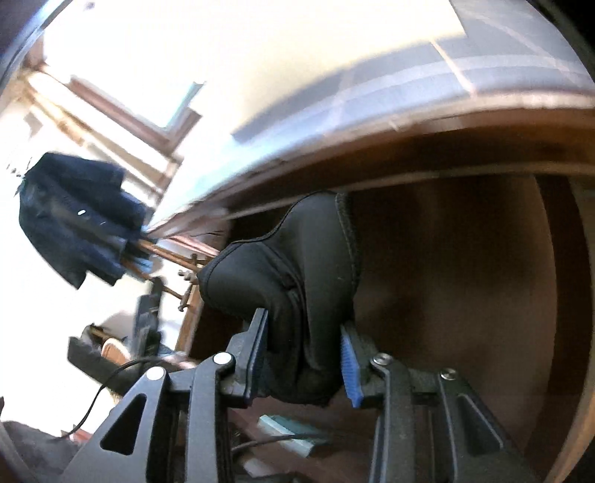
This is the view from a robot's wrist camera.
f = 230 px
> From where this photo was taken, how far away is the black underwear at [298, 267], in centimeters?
12.0 cm.
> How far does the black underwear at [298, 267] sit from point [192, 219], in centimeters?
27.3 cm.
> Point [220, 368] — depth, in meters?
0.071 m.
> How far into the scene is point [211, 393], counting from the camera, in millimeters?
57 mm.
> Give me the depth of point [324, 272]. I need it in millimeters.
109 mm.
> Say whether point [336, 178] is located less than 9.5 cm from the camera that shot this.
No.
